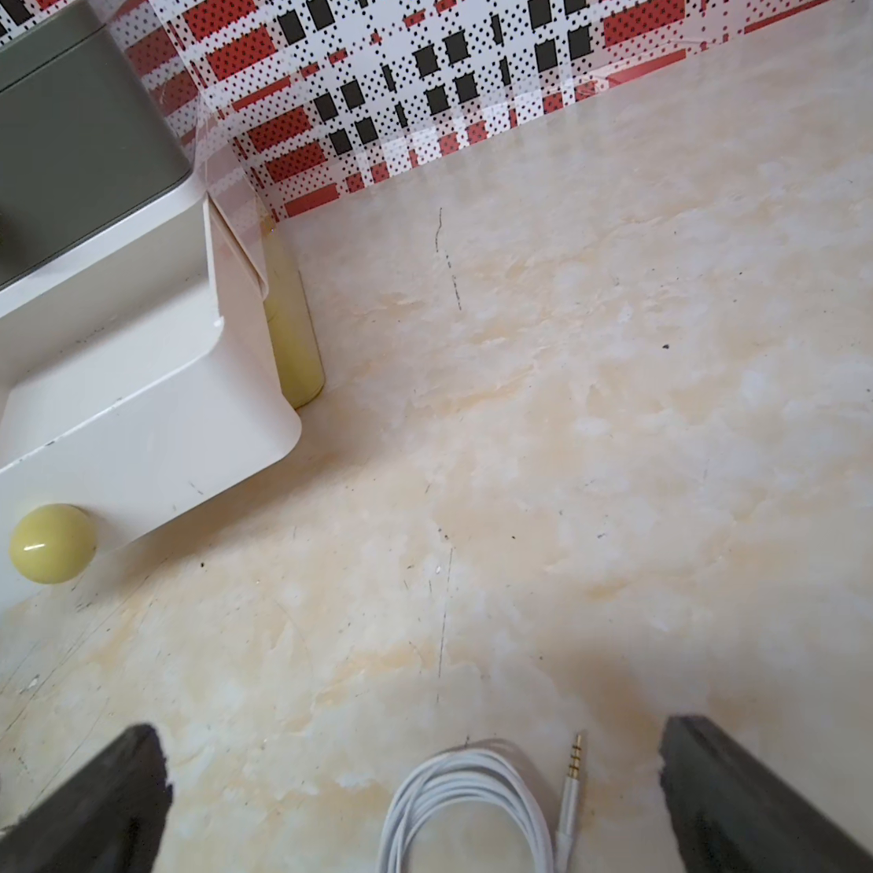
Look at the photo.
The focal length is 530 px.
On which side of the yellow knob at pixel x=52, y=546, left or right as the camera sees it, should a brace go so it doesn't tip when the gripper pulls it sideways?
Right.
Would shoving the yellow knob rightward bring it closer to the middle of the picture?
Yes.
